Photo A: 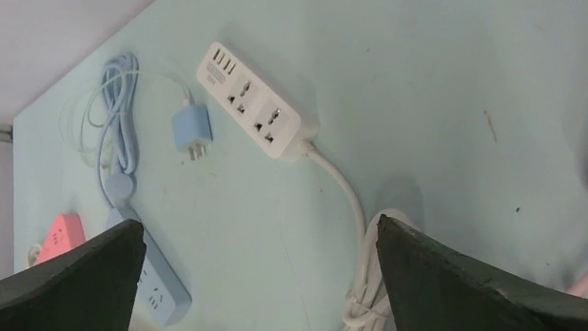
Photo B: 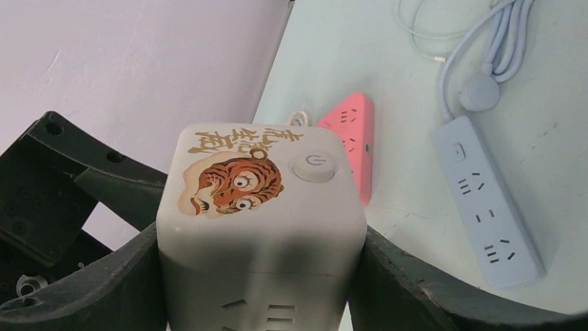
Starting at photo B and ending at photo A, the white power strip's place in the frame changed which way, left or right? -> left
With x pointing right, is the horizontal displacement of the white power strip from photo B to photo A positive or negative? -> negative
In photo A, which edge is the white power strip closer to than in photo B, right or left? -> left
